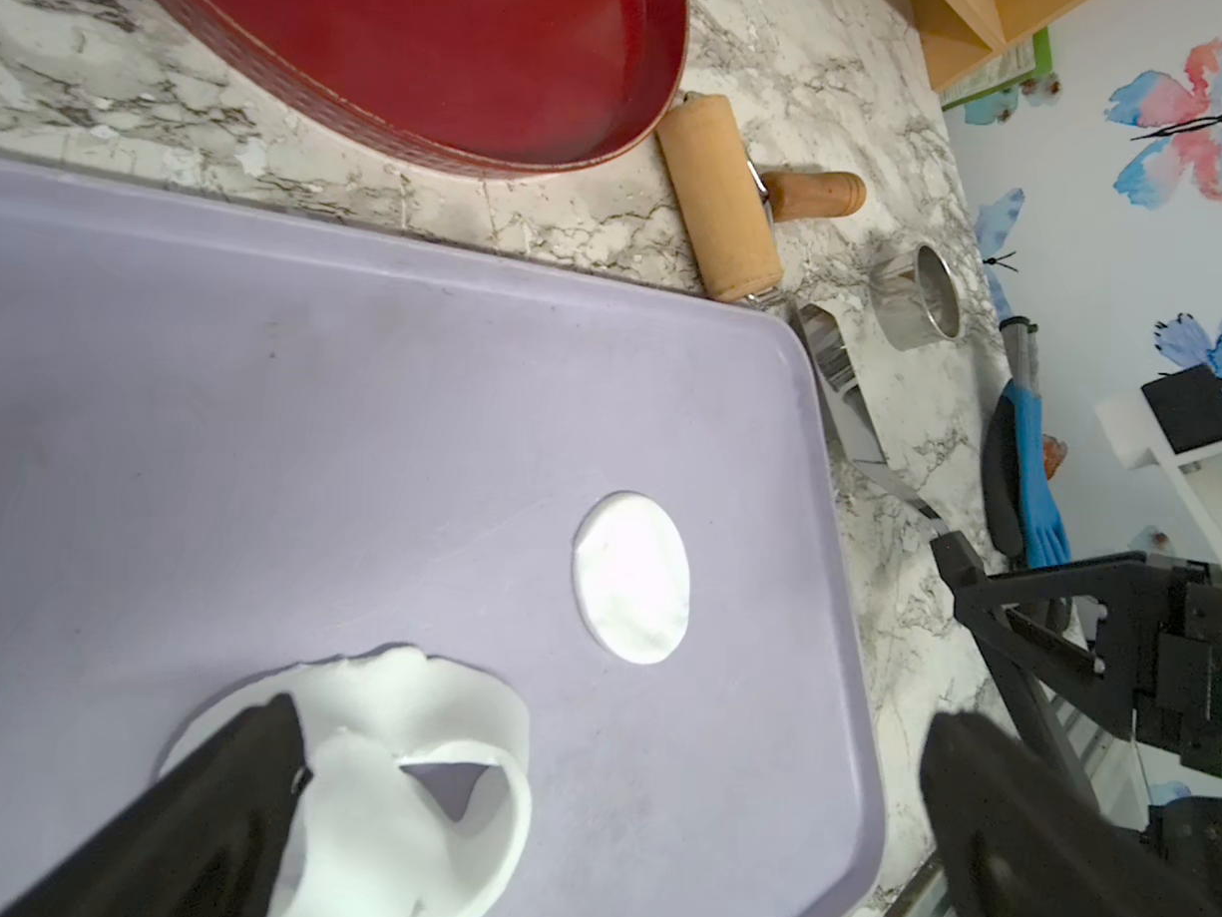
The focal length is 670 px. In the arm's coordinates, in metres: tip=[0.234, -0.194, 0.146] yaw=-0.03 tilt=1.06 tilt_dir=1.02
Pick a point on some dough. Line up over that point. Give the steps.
Dough: pixel (630, 555)
Spot straight below the gripper: (297, 699)
Gap right in the image ≈ 0.125 m
Gap up in the image ≈ 0.047 m
Image right, in the arm's axes = (cos(yaw), sin(yaw)) = (cos(-0.03), sin(-0.03)) = (1.000, -0.030)
Image up, in the arm's axes = (-sin(yaw), cos(yaw)) = (0.030, 1.000)
Move = gap right * image right + gap up * image up = 0.125 * (1.000, -0.030) + 0.047 * (0.030, 1.000) = (0.126, 0.043) m
Goal = tip + move = (0.234, -0.194) + (0.126, 0.043) = (0.360, -0.151) m
Distance to move = sqrt(0.126^2 + 0.043^2) = 0.133 m
Lined up already (within 0.02 m)? 0.133 >= 0.02, so no
